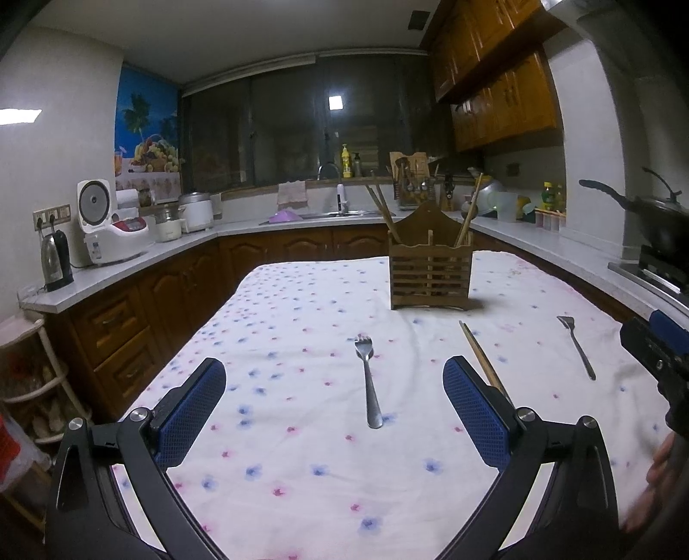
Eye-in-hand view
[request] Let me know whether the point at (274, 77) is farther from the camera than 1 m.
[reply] Yes
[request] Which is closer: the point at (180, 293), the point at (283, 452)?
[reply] The point at (283, 452)
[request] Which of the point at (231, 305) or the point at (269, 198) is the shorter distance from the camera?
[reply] The point at (231, 305)
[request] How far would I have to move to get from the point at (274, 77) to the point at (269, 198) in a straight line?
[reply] About 1.155 m
